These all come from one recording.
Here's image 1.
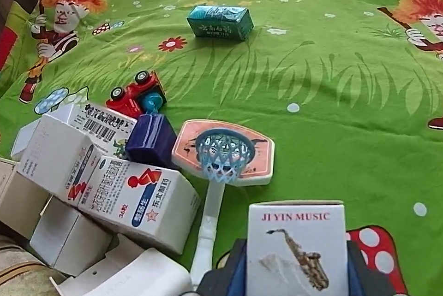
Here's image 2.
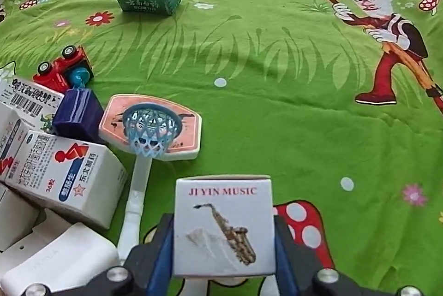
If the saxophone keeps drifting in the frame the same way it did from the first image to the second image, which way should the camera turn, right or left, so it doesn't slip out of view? left
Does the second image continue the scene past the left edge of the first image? no
